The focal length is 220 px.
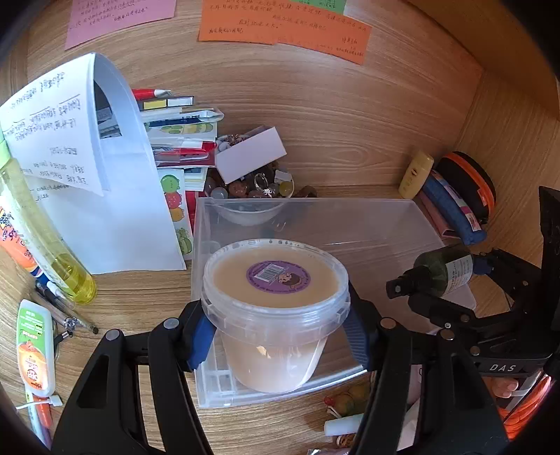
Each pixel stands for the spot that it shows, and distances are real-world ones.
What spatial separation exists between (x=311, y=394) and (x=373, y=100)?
1.226 feet

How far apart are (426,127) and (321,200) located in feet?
1.012

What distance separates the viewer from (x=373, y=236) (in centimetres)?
28.1

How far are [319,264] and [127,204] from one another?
15.1cm

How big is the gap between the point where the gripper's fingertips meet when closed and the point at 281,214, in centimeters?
9.8

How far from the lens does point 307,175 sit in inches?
13.09

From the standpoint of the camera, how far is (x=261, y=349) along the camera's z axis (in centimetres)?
7.8

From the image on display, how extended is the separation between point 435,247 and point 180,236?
282 mm

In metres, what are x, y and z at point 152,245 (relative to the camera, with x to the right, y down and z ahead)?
(-0.122, 0.018, 0.179)

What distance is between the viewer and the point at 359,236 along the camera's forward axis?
274mm

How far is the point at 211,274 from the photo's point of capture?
0.094 metres

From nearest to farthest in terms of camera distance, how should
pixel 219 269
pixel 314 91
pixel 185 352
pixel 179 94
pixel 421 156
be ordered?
pixel 185 352, pixel 219 269, pixel 179 94, pixel 314 91, pixel 421 156

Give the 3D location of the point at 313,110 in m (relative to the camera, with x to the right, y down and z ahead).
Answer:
(0.045, -0.156, 0.257)

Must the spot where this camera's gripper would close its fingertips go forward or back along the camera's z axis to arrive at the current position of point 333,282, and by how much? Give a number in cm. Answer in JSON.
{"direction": "back", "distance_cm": 3.7}

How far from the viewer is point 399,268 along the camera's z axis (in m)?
0.256

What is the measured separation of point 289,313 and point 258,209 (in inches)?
5.61

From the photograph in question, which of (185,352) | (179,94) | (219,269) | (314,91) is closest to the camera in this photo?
(185,352)

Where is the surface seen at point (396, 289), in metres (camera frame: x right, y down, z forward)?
(0.082, 0.045, 0.132)

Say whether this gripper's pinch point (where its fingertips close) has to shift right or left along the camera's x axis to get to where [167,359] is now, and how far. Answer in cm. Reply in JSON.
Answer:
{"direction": "left", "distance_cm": 3.7}

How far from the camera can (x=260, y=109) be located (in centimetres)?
24.0

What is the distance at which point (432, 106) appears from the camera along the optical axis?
0.277 metres

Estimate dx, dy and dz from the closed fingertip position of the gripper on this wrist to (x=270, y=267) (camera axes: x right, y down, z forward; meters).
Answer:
(-0.005, -0.015, -0.027)

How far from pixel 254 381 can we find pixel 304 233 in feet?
0.590

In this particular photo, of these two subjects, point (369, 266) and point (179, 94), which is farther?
point (369, 266)

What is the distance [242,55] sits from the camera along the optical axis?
0.183m

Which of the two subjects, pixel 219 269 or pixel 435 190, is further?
pixel 435 190
